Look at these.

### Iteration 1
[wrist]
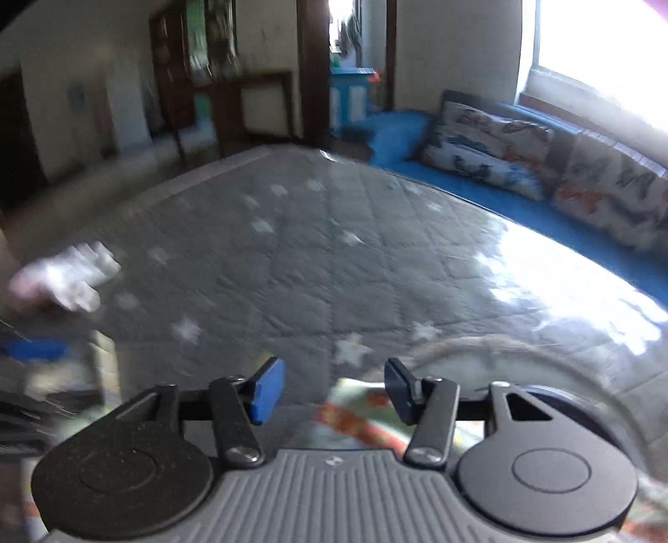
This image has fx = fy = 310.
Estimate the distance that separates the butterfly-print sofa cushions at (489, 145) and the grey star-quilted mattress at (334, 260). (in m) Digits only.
1.44
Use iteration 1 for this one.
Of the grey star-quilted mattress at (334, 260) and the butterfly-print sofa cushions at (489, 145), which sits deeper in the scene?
butterfly-print sofa cushions

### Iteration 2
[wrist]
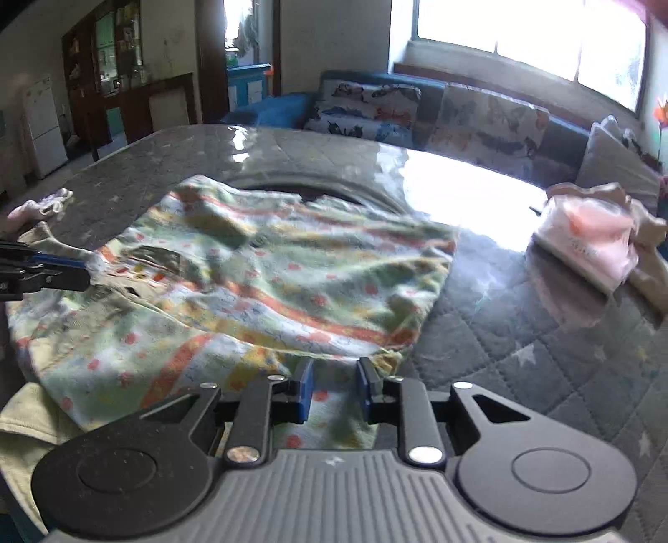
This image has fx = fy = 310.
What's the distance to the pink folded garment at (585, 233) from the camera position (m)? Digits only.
0.25
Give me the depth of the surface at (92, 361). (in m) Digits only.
0.15
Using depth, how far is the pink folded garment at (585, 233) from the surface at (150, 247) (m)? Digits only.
0.45
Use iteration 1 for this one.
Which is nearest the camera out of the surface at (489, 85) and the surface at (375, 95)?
surface at (489, 85)

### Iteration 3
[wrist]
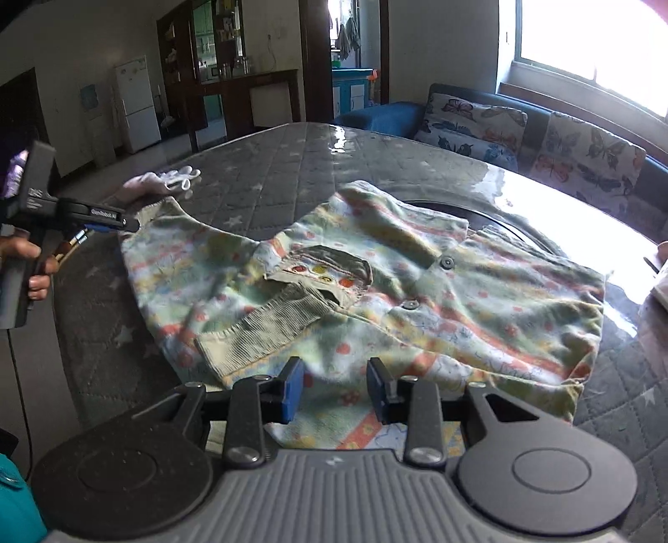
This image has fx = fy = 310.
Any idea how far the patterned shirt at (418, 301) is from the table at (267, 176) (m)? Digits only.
0.34
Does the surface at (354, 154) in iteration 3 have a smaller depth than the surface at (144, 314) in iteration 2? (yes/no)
no
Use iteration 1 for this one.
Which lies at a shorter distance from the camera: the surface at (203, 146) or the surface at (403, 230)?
surface at (403, 230)
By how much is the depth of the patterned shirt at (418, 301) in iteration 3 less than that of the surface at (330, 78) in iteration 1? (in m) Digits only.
1.99
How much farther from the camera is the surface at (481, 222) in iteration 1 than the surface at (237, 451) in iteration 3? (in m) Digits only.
0.29
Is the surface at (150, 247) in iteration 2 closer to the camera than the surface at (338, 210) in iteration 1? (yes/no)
yes
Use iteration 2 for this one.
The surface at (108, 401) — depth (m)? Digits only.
0.14
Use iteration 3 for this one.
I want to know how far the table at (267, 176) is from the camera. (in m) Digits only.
0.47
